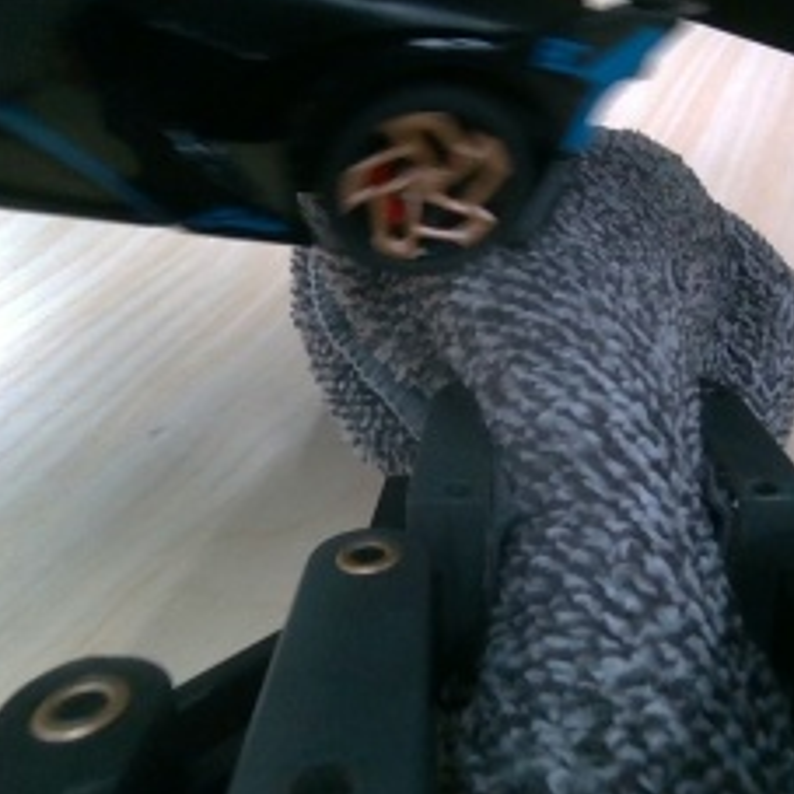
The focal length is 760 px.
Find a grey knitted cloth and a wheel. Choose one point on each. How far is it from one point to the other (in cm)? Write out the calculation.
Grey knitted cloth: at (624, 711), depth ≈ 5.5 cm
Wheel: at (428, 166), depth ≈ 7.5 cm
Gap in the image plane ≈ 4.8 cm
Depth gap = 7.5 - 5.5 = 2.0 cm
Straight-line distance = sqrt(gap in the image plane^2 + depth gap^2) = sqrt(4.8^2 + 2.0^2) = 5.2 cm
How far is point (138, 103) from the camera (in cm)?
6.2
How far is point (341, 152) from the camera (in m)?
0.070
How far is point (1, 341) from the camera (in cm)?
16.8
